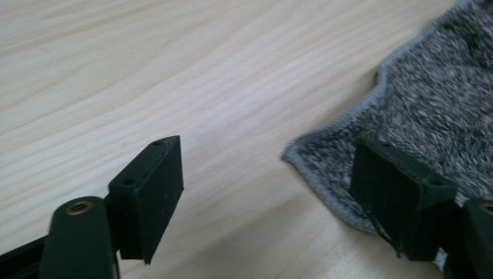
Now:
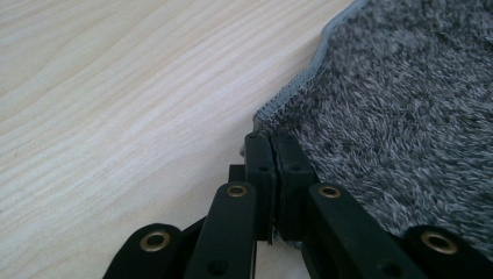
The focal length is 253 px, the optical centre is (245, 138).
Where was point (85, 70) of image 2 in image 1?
[186, 70]
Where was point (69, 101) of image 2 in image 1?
[171, 98]
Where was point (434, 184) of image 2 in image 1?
out of view
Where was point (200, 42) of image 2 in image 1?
[294, 57]
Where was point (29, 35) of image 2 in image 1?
[135, 30]
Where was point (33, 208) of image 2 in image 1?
hidden
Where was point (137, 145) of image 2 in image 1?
[236, 151]
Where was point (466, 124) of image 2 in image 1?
out of view
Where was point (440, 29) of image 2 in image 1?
out of view
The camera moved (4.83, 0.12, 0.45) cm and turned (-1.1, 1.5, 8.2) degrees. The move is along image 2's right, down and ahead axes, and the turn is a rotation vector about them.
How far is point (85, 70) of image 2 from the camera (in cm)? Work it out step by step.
Same point in image 1: (186, 70)
Lens distortion: small
Without the rotation = (186, 70) rotated by (1.1, -1.5, -8.2) degrees = (169, 74)
Parallax in x = 169 - 85 = 84 px
Pixels from centre = 169 - 245 = -76 px
Depth = (focal length × move right - pixels from centre × move ahead) / parallax = (253 × 4.83 - (-76) × 0.45) / 84 = (1221.99 - (-34.2)) / 84 = 1256.19 / 84 = 15.0 cm
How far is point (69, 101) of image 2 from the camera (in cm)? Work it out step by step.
Same point in image 1: (171, 98)
Lens distortion: small
Without the rotation = (171, 98) rotated by (1.1, -1.5, -8.2) degrees = (158, 104)
Parallax in x = 158 - 69 = 89 px
Pixels from centre = 158 - 245 = -87 px
Depth = (focal length × move right - pixels from centre × move ahead) / parallax = (253 × 4.83 - (-87) × 0.45) / 89 = (1221.99 - (-39.15)) / 89 = 1261.14 / 89 = 14.2 cm
